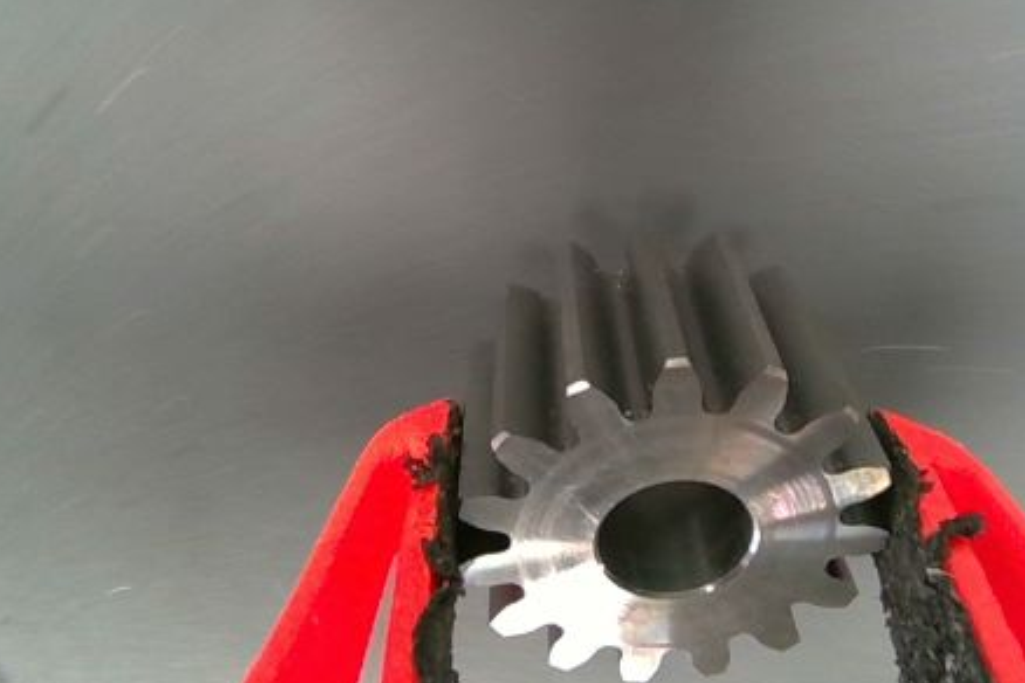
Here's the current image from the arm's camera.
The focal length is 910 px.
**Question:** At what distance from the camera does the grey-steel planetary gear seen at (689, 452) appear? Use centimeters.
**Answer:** 8.1

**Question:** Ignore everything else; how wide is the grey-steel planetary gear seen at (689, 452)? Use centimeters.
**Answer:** 3.8

